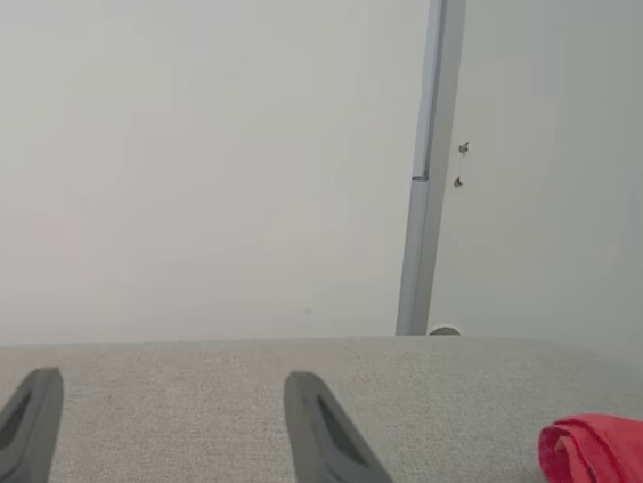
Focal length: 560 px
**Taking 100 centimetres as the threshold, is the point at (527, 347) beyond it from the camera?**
No

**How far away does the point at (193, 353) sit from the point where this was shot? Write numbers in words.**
Forty-four centimetres

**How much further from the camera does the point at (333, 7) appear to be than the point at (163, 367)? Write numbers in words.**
Fifteen centimetres

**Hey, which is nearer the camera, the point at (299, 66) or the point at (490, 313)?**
The point at (299, 66)

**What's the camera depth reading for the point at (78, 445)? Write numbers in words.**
Thirty-one centimetres

